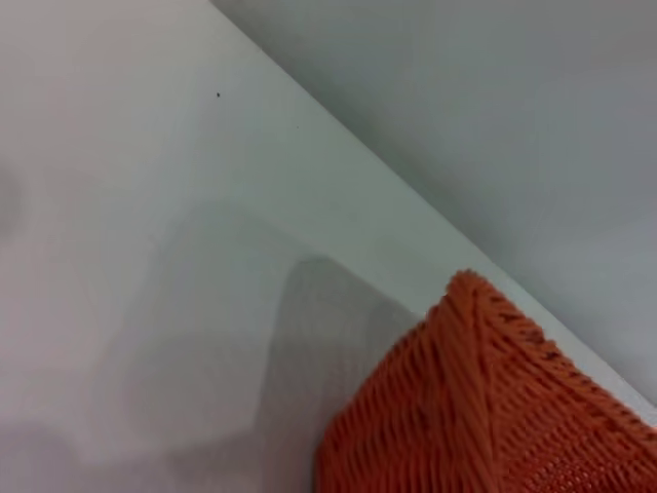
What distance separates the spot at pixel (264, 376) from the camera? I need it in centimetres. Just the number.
27.0
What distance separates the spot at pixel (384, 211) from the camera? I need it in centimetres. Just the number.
37.9
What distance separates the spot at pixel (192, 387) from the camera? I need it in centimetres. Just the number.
24.5
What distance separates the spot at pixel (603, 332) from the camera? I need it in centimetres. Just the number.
51.9
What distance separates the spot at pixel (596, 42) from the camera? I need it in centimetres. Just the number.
31.1
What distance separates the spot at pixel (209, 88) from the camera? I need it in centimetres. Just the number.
31.0
